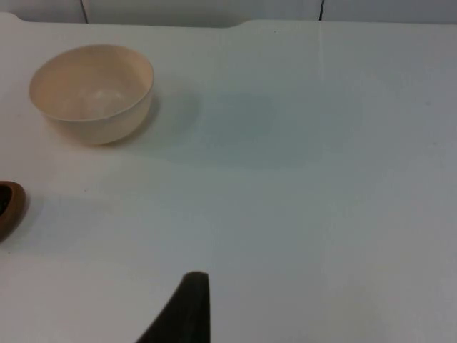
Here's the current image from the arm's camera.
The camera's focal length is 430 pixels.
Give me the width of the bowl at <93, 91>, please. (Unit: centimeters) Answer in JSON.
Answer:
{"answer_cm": 14.2}
